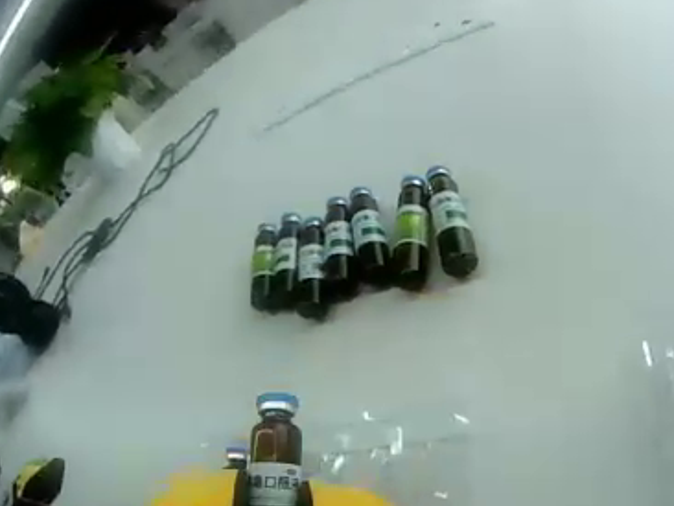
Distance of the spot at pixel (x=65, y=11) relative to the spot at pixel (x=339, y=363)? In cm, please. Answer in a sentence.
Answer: The distance from the spot at pixel (x=339, y=363) to the spot at pixel (x=65, y=11) is 544.3 centimetres.
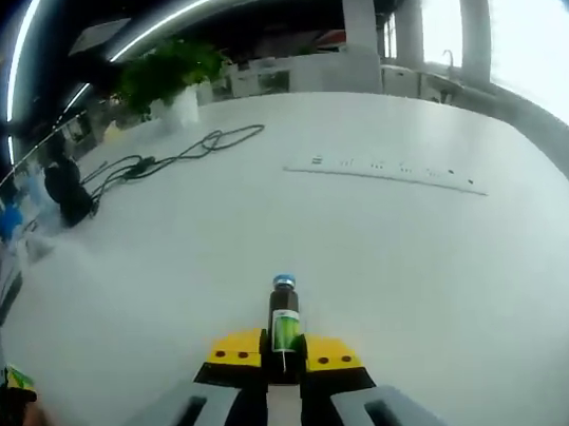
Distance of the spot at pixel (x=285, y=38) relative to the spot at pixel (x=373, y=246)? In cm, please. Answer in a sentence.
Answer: The distance from the spot at pixel (x=373, y=246) to the spot at pixel (x=285, y=38) is 502.9 centimetres.
